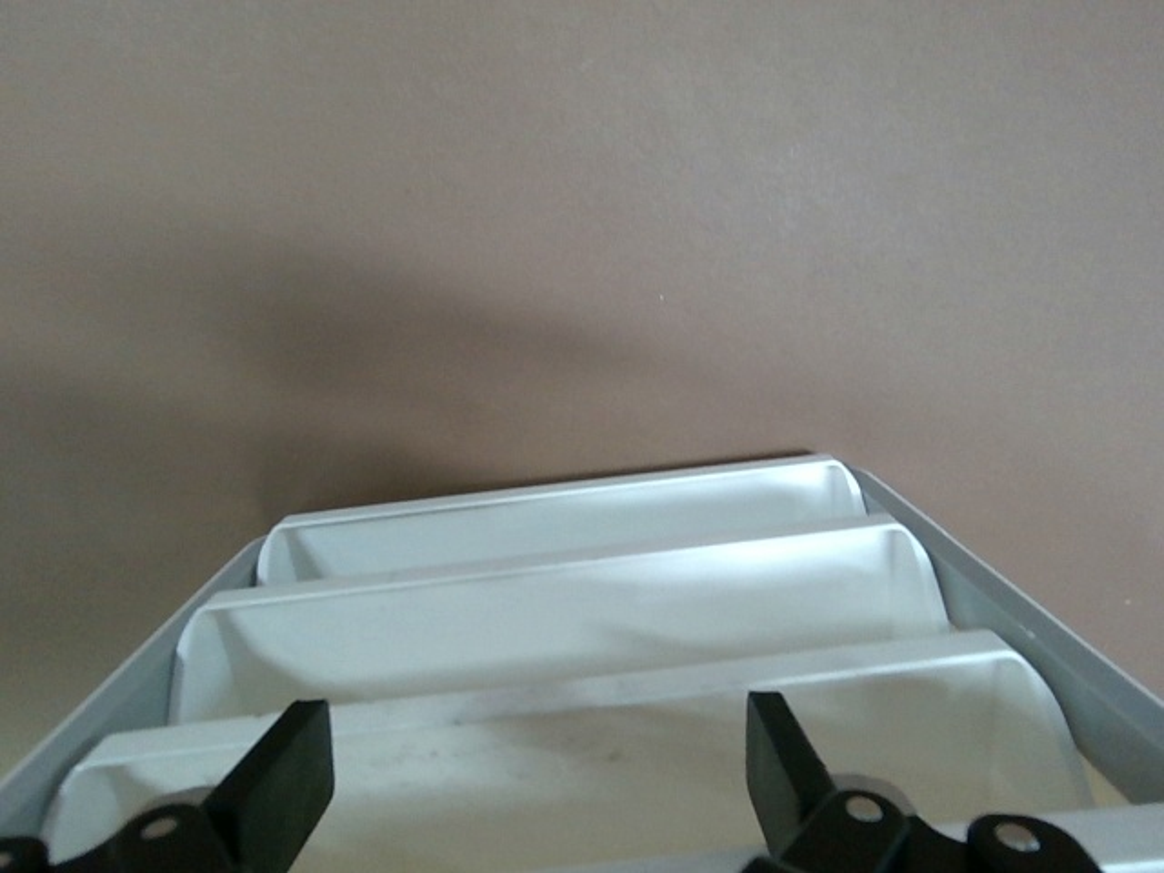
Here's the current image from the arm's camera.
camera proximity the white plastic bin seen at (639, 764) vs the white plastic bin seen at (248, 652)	the white plastic bin seen at (639, 764)
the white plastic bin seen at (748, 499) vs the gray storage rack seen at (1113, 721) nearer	the gray storage rack
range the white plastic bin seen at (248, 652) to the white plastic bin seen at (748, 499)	8.1 in
